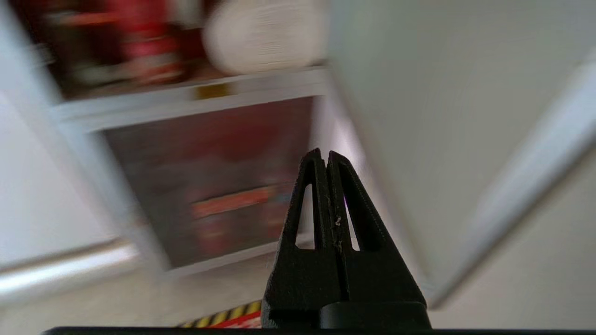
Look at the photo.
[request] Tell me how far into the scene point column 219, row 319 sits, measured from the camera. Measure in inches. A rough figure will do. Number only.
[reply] 48
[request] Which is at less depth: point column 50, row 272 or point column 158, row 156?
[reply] point column 158, row 156
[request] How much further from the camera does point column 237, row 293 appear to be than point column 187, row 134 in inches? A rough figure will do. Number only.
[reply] 21
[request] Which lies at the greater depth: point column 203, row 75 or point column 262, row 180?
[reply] point column 262, row 180
